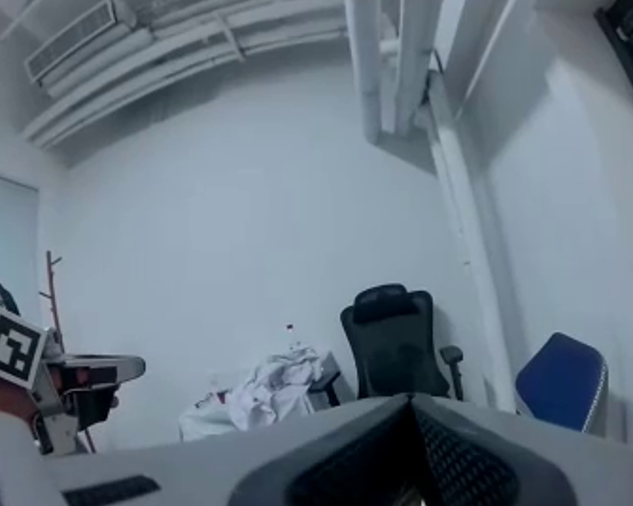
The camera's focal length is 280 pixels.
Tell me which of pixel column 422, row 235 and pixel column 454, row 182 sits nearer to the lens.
Pixel column 454, row 182.
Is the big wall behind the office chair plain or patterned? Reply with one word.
Plain
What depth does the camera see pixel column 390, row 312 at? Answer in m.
Roughly 1.43 m.
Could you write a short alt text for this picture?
A gripper's-eye view of a white-walled room with a black office chair, a blue chair and a heap of white cloth.
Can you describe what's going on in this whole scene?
The camera looks past dark gripper fingers into a room with white walls and white pipes running along the ceiling. A black office chair stands near the middle with a blue chair to its right, and a pile of white fabric lies to its left. At the left edge there is some equipment with a black-and-white square marker on it.
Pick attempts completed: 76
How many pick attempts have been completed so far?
So far, 76 pick attempts have been completed.
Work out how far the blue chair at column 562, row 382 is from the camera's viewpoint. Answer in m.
Roughly 0.49 m.
